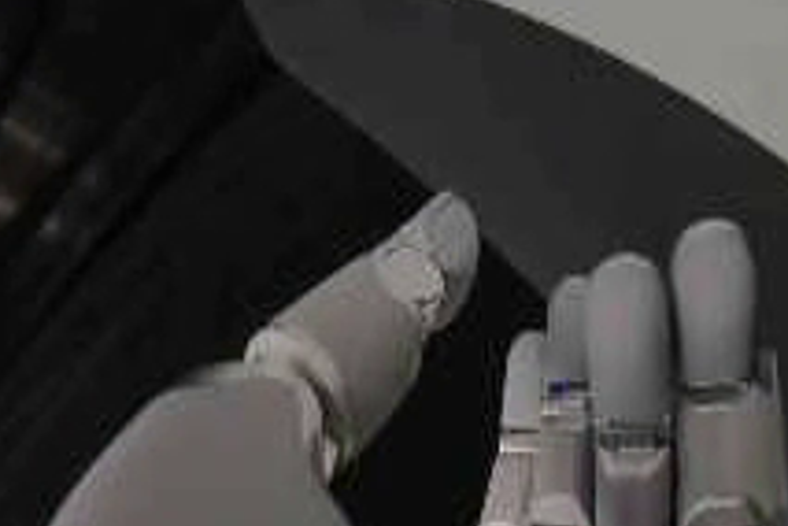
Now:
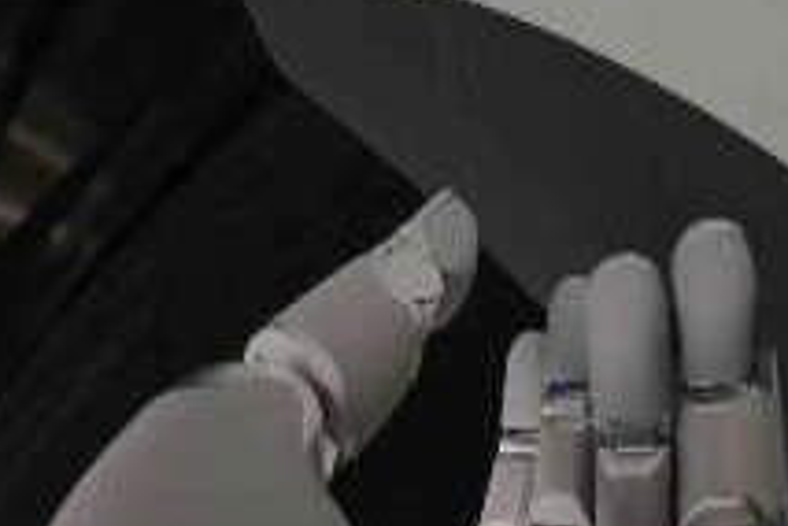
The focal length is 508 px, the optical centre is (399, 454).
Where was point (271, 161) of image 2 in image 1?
[266, 150]
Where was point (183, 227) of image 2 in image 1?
[178, 218]
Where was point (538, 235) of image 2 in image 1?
[535, 221]
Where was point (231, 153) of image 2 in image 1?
[225, 143]
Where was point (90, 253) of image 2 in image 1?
[86, 246]
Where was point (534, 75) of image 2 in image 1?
[520, 62]
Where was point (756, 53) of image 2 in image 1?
[727, 37]
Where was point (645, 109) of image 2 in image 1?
[626, 92]
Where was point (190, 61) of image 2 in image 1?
[183, 52]
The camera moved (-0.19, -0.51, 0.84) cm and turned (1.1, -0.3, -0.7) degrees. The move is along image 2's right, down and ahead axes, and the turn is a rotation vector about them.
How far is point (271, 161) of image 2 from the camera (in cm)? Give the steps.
In image 1: (266, 150)
Lens distortion: too large to triangulate
Estimated depth ≈ 145.7 cm
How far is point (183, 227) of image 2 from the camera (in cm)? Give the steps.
In image 1: (178, 218)
Lens distortion: too large to triangulate
Estimated depth ≈ 146.7 cm
